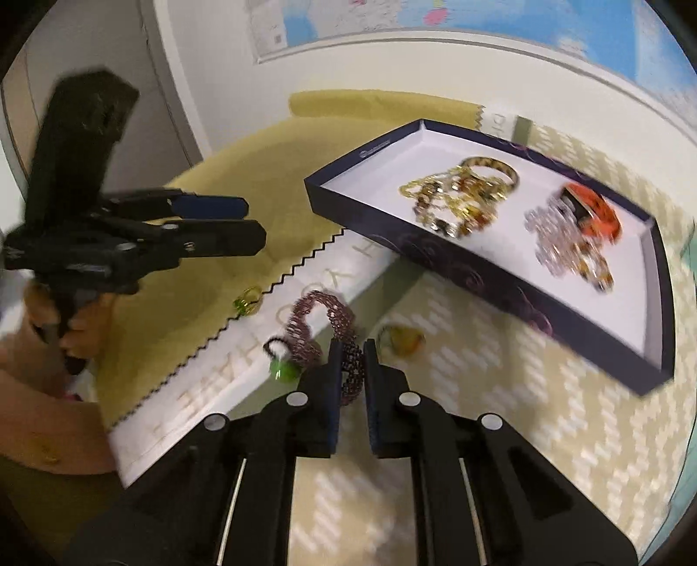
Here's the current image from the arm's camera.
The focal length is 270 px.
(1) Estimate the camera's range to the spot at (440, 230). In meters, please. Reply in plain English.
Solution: The distance from the camera to the spot at (440, 230) is 0.182 m.
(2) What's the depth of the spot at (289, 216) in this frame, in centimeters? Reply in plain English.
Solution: The spot at (289, 216) is at a depth of 22.4 cm.
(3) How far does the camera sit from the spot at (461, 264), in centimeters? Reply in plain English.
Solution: The spot at (461, 264) sits 14.1 cm from the camera.
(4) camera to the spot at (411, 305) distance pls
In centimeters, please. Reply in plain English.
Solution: In this image, the depth of the spot at (411, 305) is roughly 15.2 cm.
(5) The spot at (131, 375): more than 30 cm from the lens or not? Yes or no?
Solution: no
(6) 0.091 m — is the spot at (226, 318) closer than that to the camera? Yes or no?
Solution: no
